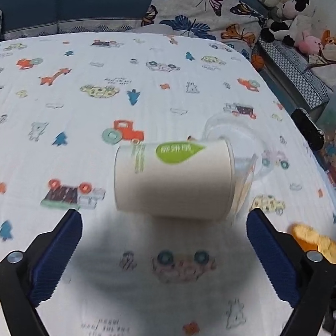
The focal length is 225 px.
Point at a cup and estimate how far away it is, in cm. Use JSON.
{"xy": [174, 180], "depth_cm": 14.9}
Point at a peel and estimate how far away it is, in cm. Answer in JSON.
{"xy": [314, 242], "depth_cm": 16.9}
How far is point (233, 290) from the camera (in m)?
0.16
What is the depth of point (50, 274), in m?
0.07
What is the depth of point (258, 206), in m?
0.21
